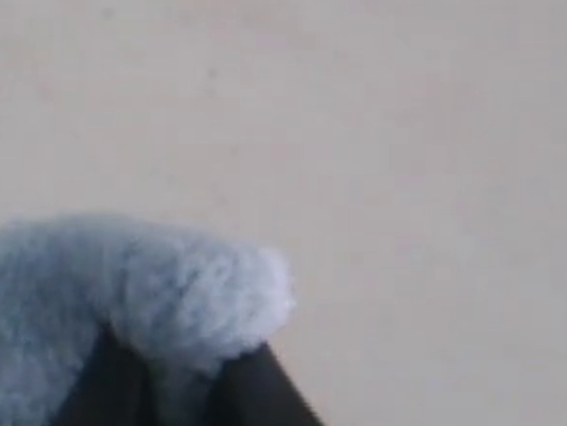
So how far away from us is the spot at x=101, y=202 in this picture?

29.1 cm.

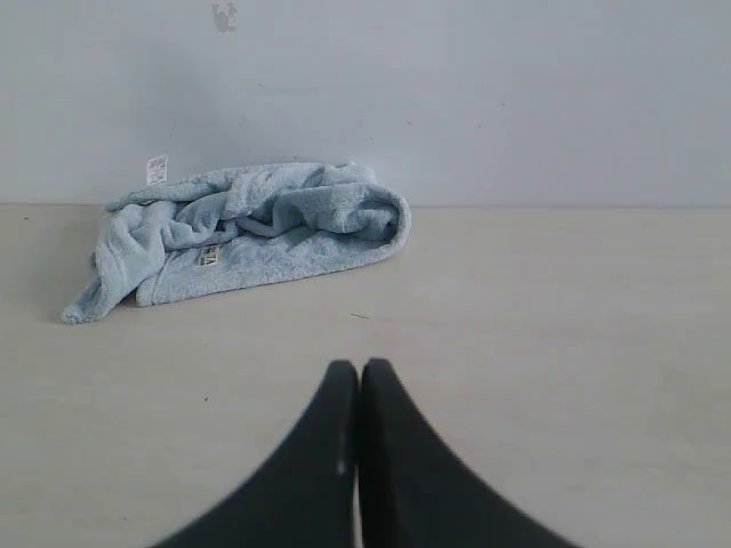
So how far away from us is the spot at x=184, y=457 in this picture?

36.6 cm.

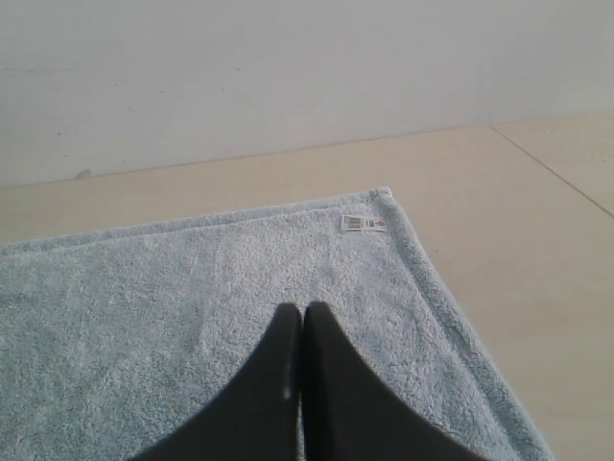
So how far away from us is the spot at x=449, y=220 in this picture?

48.9 cm.

